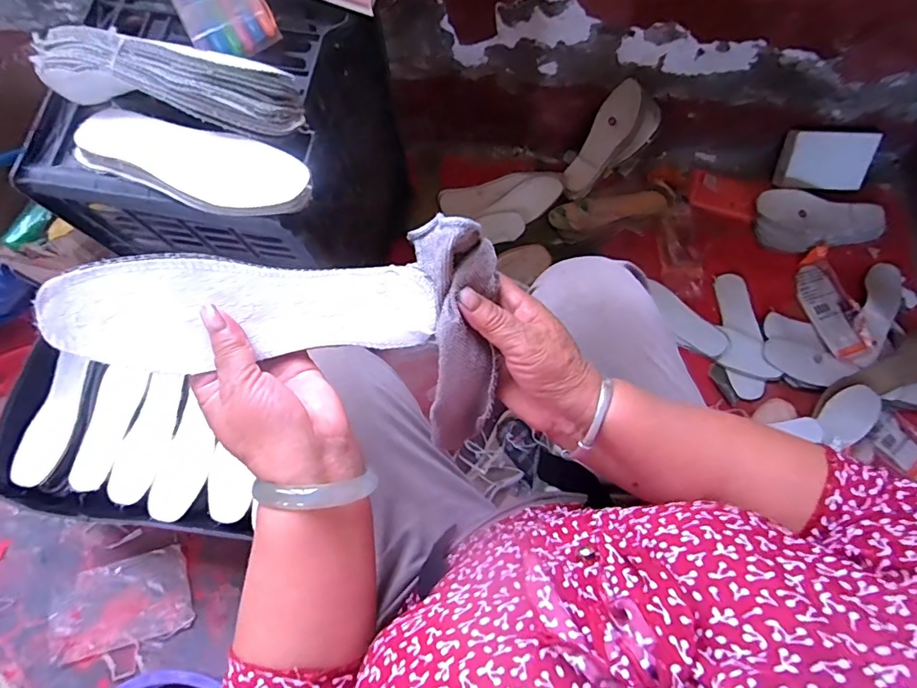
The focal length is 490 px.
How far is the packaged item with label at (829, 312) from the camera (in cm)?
88.1
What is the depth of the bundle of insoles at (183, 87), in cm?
44.6
